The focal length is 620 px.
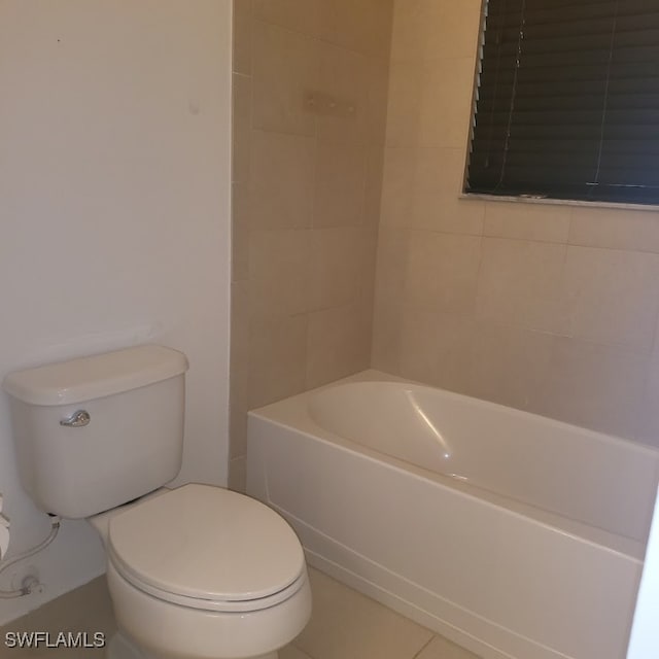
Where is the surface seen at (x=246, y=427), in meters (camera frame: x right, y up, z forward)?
(-0.29, -0.34, 2.17)

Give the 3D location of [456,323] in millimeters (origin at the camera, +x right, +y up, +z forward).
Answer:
(492, 22, 2416)

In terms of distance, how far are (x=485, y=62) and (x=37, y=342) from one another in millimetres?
1724

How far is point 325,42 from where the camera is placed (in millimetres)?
2123

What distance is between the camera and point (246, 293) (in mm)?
2062

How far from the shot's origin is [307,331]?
7.64ft

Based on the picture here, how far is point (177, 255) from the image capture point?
1.85 metres

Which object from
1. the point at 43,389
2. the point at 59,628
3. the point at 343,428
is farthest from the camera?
the point at 343,428

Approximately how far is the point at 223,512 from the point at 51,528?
1.72 ft

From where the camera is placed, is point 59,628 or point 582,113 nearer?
point 59,628

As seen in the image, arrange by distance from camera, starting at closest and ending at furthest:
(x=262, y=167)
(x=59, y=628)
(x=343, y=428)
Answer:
(x=59, y=628) < (x=262, y=167) < (x=343, y=428)

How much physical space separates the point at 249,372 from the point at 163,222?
0.60 m

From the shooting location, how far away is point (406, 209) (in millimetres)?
2477

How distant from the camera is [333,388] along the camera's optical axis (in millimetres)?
2420

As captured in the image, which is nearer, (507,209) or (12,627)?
(12,627)

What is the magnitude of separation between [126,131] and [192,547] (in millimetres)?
1066

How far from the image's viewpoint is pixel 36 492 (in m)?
1.53

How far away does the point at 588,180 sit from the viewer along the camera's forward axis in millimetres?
2055

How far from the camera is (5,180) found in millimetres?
1442

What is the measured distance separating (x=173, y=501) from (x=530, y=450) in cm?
126

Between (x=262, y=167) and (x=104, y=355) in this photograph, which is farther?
(x=262, y=167)

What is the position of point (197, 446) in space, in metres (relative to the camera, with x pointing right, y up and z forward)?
(-0.43, -0.38, 2.03)

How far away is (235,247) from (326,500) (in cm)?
86
